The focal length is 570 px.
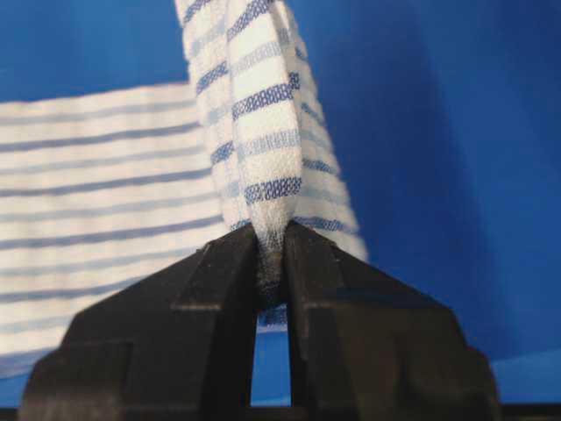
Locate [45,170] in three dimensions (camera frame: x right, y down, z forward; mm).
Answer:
(-112, -23, 275)

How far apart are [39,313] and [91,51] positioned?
5.87 inches

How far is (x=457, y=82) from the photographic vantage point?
12.27 inches

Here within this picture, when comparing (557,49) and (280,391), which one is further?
(557,49)

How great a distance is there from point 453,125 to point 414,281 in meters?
0.090

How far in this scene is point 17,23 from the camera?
0.320m

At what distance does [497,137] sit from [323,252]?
0.705 feet

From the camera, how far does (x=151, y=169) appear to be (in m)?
0.278

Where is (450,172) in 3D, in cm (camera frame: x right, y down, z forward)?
(8.9, -2.4, 29.1)

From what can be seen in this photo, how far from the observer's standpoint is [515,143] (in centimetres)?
29.9

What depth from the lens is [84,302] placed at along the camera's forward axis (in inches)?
9.90

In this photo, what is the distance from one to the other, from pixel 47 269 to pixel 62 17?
15.3 cm

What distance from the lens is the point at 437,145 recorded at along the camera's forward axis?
297 mm

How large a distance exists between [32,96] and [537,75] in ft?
0.900

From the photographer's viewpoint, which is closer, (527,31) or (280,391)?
(280,391)

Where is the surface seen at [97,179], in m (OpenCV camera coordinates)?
(-0.086, -0.019, 0.274)

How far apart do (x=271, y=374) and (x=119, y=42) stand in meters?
0.198

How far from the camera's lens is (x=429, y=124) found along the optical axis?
0.987 ft

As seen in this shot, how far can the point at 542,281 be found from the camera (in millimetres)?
272

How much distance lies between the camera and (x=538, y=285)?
0.271m
